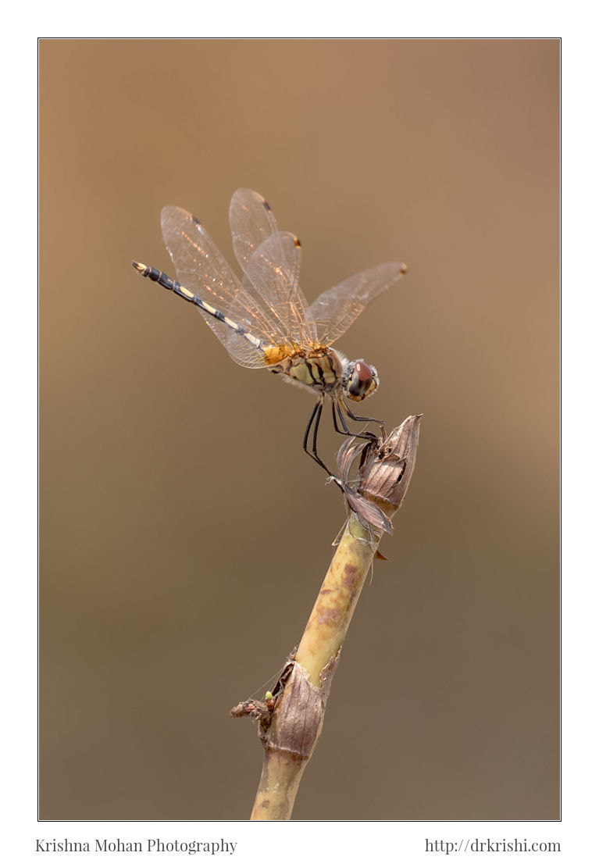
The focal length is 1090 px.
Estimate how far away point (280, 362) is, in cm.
16.0
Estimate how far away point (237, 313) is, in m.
0.168
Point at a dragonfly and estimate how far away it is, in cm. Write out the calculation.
Pixel: (276, 308)
Edge pixels: (166, 206), (379, 422)
Span in the image = √((379 - 166)² + (422 - 206)²) = 303 px
Real span ≈ 4.6 cm
Distance = focal length × real span / span in the image = 1090 × 4.6 / 303 = 16.5 cm
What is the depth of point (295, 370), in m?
0.157
